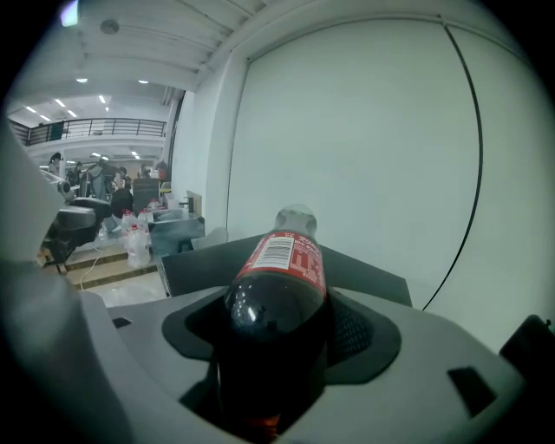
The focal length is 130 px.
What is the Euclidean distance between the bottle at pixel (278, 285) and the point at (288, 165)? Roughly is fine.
818mm
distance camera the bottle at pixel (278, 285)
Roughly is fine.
75mm
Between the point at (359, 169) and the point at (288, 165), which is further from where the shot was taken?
The point at (288, 165)
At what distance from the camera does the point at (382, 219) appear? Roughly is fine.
504mm
